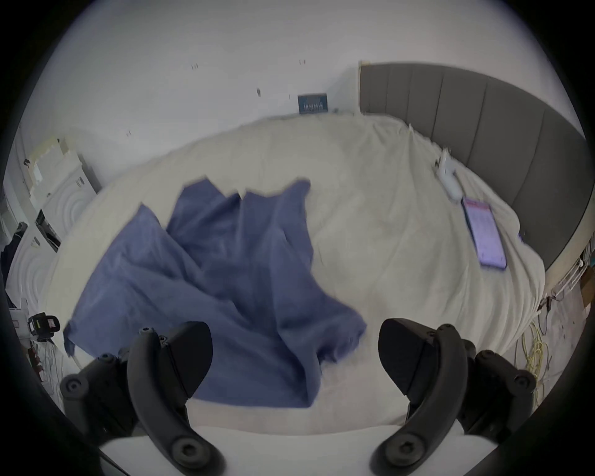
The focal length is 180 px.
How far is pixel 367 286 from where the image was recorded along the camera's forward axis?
0.197 metres

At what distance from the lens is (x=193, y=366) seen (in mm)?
63

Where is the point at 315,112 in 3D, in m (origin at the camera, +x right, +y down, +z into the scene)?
(0.106, -0.771, 0.897)

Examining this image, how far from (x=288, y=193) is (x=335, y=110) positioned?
3.177 ft

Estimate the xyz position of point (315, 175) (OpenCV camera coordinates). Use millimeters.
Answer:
(35, -128, 344)

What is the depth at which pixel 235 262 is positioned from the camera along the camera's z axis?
23.4cm

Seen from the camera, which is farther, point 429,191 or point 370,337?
point 429,191

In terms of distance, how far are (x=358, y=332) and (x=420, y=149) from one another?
493 millimetres

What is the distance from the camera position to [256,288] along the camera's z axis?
211 mm

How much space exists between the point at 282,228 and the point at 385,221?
158mm

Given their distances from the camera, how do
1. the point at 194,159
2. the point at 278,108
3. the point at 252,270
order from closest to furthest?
1. the point at 252,270
2. the point at 194,159
3. the point at 278,108

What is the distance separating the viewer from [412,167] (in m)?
0.327

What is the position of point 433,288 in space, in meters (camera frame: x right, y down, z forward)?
(0.172, 0.064, 0.175)

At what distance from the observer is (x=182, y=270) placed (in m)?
0.227

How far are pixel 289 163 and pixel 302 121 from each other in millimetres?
412

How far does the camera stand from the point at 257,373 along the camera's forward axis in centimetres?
14.5

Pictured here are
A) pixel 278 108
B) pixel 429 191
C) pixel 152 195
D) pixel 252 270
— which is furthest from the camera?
pixel 278 108

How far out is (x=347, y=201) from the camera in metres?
0.288

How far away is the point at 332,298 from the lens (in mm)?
186

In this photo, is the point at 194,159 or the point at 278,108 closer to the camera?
the point at 194,159

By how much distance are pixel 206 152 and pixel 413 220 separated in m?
0.685

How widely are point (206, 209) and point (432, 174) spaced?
48.4 cm

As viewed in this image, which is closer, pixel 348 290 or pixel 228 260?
pixel 348 290
